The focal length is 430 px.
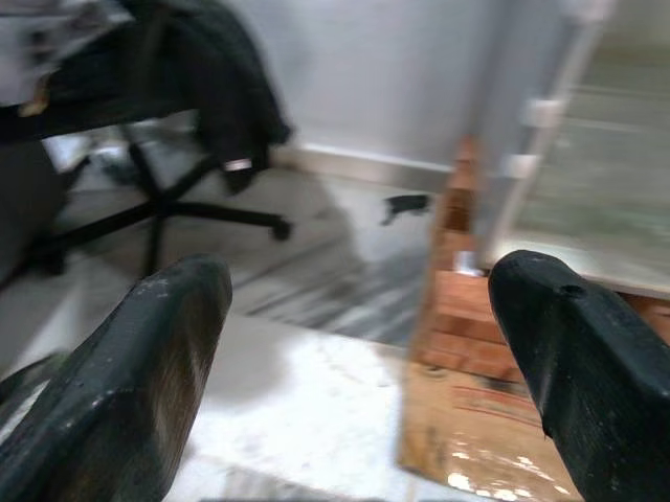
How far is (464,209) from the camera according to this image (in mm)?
907

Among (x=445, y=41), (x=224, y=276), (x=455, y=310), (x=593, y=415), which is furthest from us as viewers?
(x=445, y=41)

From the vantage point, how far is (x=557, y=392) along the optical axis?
75mm

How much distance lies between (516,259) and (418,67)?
93.1 centimetres

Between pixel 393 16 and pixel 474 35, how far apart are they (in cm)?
17.0

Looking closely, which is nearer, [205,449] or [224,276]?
[224,276]

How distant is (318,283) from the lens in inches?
37.52

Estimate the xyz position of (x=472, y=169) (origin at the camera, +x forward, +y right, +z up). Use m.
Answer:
(0.895, 0.289, 0.178)

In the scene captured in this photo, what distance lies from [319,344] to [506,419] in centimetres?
37.3

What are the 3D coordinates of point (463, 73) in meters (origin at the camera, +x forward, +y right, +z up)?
(0.905, 0.273, 0.388)

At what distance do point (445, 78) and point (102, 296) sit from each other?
89.3 centimetres

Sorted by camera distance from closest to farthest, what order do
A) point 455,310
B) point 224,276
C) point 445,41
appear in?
point 224,276 → point 455,310 → point 445,41

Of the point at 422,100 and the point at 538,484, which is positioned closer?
the point at 538,484

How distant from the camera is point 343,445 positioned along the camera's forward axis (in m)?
0.750

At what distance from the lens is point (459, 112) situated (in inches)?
38.05

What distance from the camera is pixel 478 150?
0.865 metres

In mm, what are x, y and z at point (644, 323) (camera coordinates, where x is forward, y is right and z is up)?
(65, 48, -11)

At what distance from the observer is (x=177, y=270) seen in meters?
0.081

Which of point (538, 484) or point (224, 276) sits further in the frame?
point (538, 484)

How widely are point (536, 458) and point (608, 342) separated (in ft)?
2.597

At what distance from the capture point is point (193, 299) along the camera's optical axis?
0.251 feet

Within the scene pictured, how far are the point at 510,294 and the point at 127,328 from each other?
0.243ft

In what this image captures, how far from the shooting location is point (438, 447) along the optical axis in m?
0.737
